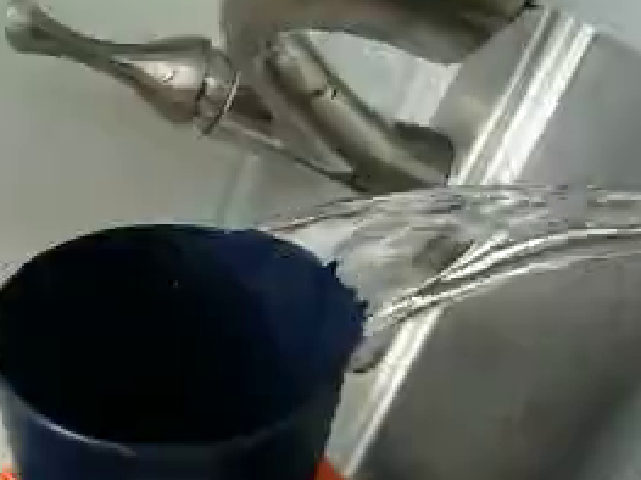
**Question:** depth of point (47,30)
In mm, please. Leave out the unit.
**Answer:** 272

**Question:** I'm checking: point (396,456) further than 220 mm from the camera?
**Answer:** yes

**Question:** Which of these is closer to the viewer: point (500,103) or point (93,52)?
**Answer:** point (93,52)

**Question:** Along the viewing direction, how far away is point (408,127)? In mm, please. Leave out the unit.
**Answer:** 378

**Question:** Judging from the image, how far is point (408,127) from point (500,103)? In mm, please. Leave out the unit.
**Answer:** 54

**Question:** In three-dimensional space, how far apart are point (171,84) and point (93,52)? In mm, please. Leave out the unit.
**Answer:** 43

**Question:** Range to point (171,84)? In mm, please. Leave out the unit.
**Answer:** 320

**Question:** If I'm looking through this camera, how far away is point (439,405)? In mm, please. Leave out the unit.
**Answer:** 399

